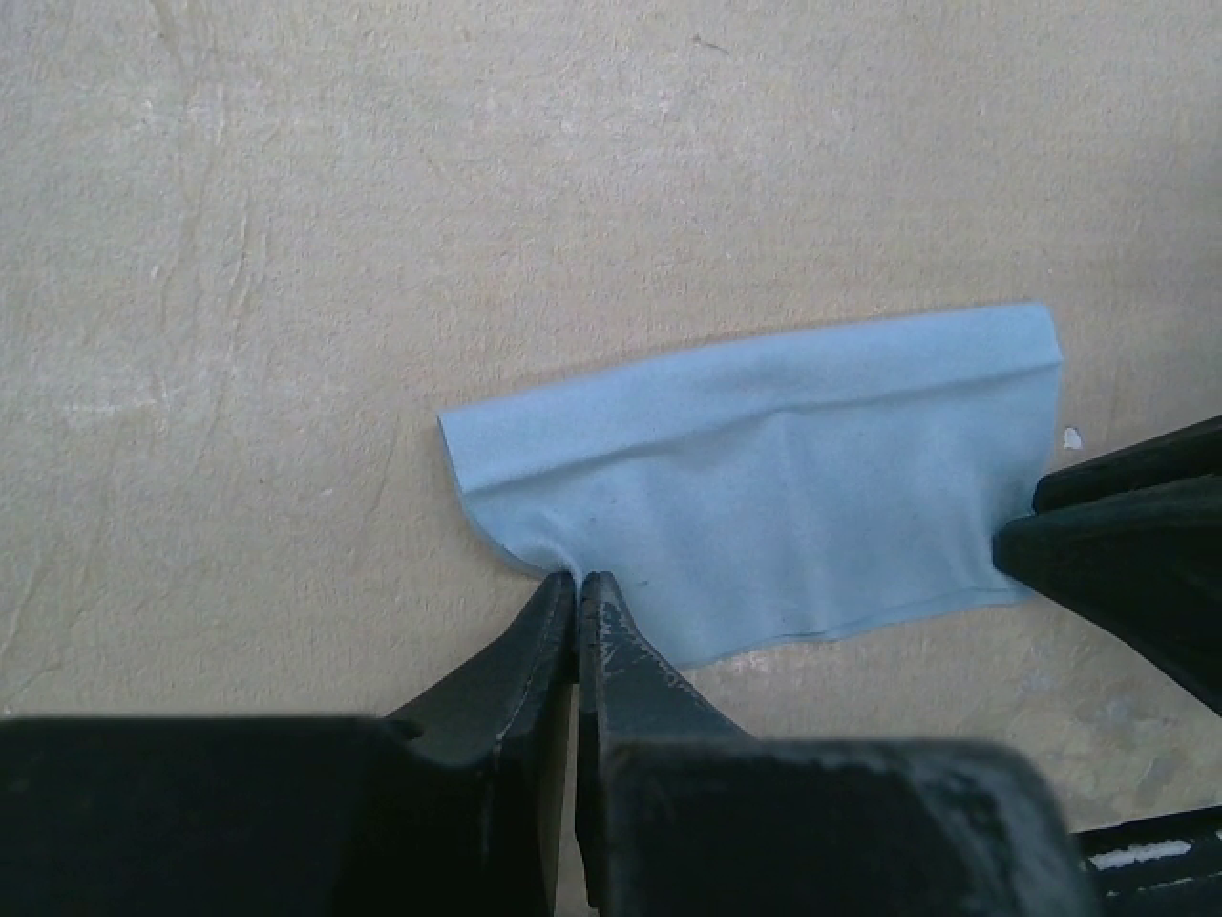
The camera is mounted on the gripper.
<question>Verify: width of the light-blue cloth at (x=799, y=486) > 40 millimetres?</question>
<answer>yes</answer>
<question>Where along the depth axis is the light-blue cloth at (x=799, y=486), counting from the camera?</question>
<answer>approx. 6.3 inches</answer>
